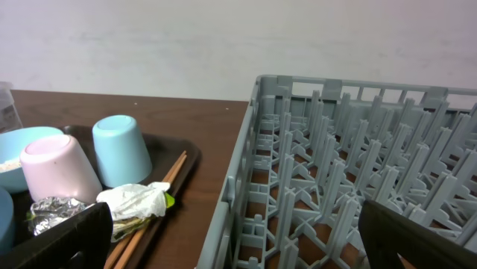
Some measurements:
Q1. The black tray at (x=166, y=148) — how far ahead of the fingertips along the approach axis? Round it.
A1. ~30 cm

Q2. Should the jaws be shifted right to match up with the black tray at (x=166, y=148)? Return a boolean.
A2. false

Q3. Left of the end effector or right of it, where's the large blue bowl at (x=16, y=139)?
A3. left

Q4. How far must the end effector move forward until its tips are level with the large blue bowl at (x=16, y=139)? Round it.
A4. ~24 cm

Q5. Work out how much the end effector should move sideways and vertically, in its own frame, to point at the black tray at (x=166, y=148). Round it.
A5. 12 cm to the left, 13 cm down

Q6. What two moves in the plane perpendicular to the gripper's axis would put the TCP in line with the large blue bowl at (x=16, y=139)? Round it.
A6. 33 cm to the left, 8 cm down

